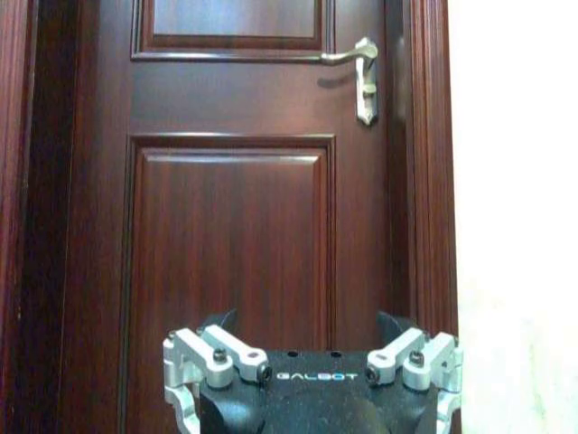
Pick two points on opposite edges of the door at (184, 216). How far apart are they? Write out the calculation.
Actual size ≈ 67.3 cm
Edges: (69, 216), (388, 216)
Size in pixels = 388 − 69 = 319 px
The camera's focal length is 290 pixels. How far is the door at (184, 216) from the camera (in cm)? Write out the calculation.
Depth = focal length × actual size / size in pixels = 290 × 67.3 / 319 = 61.2 cm
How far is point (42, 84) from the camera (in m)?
0.551
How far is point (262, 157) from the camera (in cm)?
63.6
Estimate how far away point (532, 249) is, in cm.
52.3
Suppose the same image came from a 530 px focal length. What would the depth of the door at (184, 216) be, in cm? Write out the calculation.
Depth = focal length × actual size / size in pixels = 530 × 67.3 / 319 = 111.8 cm
